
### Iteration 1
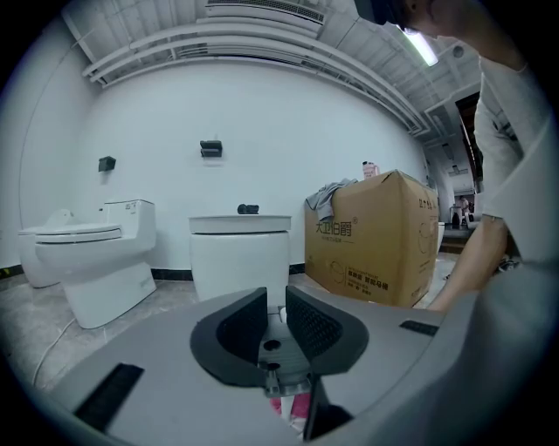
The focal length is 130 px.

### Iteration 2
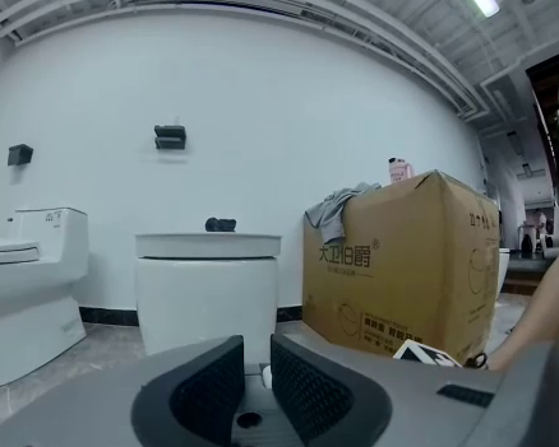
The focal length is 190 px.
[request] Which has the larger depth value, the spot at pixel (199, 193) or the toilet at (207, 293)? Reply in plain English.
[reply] Comparing how far the spot at pixel (199, 193) and the toilet at (207, 293) are from the camera, the farther is the spot at pixel (199, 193).
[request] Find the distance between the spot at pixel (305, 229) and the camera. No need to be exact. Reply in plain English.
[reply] The spot at pixel (305, 229) appears at a camera distance of 44 inches.
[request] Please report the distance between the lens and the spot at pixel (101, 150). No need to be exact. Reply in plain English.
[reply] From where the picture was taken, the spot at pixel (101, 150) is about 32 inches away.
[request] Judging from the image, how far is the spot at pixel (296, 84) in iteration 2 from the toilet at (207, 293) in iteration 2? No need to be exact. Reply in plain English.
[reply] A string stretched from the spot at pixel (296, 84) in iteration 2 to the toilet at (207, 293) in iteration 2 would measure 61 inches.
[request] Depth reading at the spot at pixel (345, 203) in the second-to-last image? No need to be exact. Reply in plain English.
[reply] Looking through the camera, the spot at pixel (345, 203) in the second-to-last image is about 25 inches away.
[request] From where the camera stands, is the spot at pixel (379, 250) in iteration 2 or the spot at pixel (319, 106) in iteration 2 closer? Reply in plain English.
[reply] Measured from the camera, the closer of the spot at pixel (379, 250) in iteration 2 and the spot at pixel (319, 106) in iteration 2 is the spot at pixel (379, 250) in iteration 2.
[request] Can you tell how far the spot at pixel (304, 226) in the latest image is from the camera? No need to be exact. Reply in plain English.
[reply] Seen from the camera, the spot at pixel (304, 226) in the latest image lies at a depth of 45 inches.
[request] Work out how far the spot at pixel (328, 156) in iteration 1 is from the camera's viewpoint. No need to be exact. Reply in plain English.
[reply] The depth of the spot at pixel (328, 156) in iteration 1 is 47 inches.
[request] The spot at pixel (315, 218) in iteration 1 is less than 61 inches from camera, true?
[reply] Yes
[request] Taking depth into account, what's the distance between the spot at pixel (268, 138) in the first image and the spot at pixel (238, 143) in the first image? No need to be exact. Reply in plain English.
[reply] The spot at pixel (238, 143) in the first image lies at a distance from the spot at pixel (268, 138) in the first image of about 11 inches.
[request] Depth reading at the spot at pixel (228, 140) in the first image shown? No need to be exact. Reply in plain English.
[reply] The spot at pixel (228, 140) in the first image shown sits 38 inches from the camera.
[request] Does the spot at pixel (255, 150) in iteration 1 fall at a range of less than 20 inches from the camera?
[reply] No
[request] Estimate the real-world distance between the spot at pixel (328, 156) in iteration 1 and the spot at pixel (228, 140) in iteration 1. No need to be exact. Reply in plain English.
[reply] The estimated distance from the spot at pixel (228, 140) in iteration 1 to the spot at pixel (328, 156) in iteration 1 is 37 inches.
